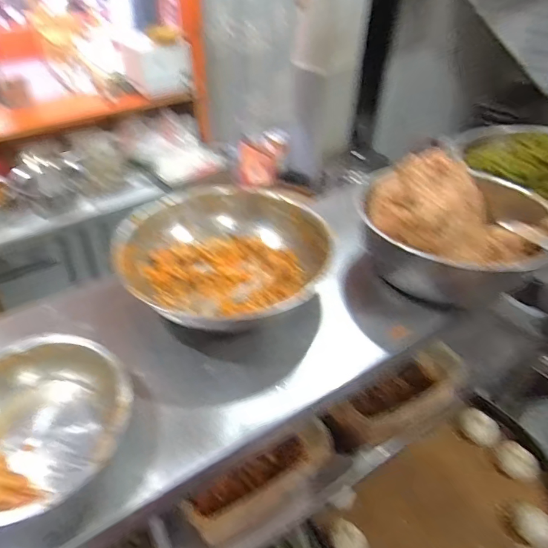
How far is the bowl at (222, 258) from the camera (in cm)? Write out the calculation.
Opposite edges: (111, 256), (333, 256)
Actual span ≈ 28.3 cm
Span in the image = 333 - 111 = 222 px
Focal length ≈ 420 px
Distance from the camera = focal length × actual span / span in the image = 420 × 28.3 / 222 = 53.5 cm
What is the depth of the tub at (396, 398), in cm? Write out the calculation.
Opposite edges: (336, 445), (464, 364)
Actual span ≈ 23.1 cm
Span in the image = √((464 - 336)² + (445 - 364)²) = 151 px
Distance from the camera = focal length × actual span / span in the image = 420 × 23.1 / 151 = 64.3 cm
